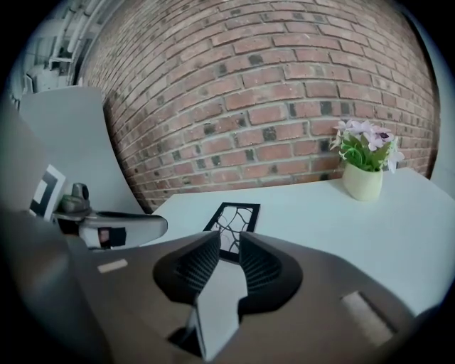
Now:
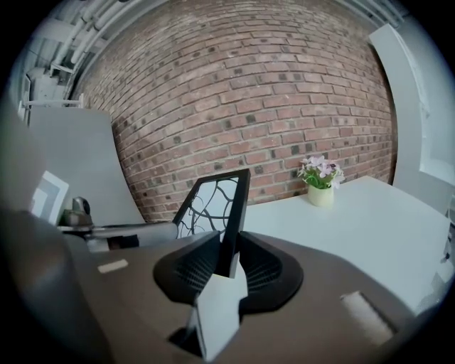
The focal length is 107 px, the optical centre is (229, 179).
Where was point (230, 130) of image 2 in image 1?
[226, 76]
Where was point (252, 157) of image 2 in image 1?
[259, 114]
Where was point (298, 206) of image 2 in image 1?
[328, 195]
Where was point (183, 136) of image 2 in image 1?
[166, 94]
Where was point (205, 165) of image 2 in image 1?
[193, 128]
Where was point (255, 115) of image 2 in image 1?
[262, 55]
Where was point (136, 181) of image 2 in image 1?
[127, 156]
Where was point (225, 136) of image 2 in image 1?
[217, 85]
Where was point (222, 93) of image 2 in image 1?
[214, 35]
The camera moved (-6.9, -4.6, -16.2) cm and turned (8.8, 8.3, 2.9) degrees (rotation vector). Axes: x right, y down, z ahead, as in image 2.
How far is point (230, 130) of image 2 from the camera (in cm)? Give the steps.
Same point in image 1: (226, 76)
Lens distortion: too large to triangulate
Depth by eye ≈ 44.7 cm
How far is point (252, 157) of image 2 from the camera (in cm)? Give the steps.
Same point in image 1: (259, 114)
Lens distortion: too large to triangulate
Depth by eye ≈ 47.4 cm
